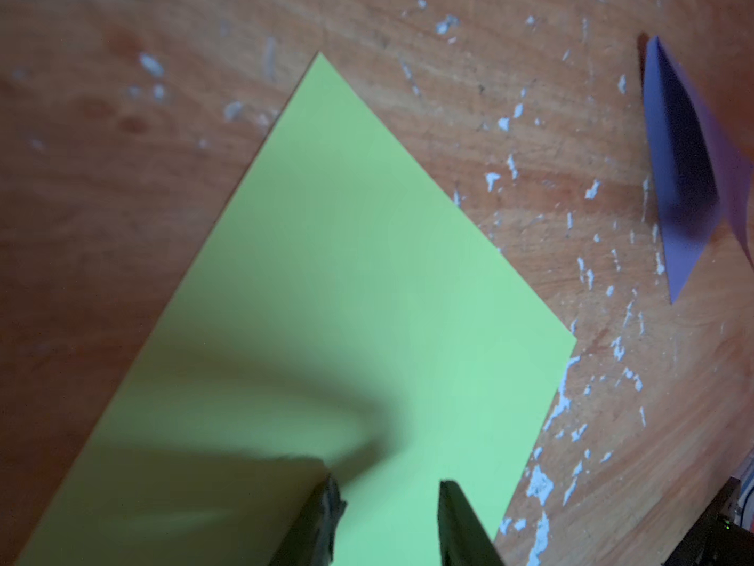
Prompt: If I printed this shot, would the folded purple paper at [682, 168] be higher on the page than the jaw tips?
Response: yes

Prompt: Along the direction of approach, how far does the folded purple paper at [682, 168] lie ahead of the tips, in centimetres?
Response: 14.3 cm

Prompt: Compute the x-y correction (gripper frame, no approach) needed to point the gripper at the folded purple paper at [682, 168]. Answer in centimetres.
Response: 16.7 cm to the right / 5.8 cm up

